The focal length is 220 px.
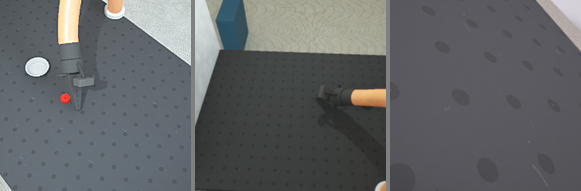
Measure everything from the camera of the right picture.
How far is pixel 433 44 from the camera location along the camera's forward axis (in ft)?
0.580

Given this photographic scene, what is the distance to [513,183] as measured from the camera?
134mm

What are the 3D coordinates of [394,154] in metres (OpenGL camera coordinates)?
(-0.044, -0.029, -0.100)

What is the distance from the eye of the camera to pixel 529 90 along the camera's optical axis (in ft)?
0.710

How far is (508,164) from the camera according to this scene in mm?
141

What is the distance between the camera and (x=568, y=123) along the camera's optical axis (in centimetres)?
21.8

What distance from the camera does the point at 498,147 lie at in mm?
145

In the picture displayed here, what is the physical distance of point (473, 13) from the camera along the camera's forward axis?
0.262 meters

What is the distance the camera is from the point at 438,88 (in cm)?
14.7

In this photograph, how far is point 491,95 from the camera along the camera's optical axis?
17.7 cm
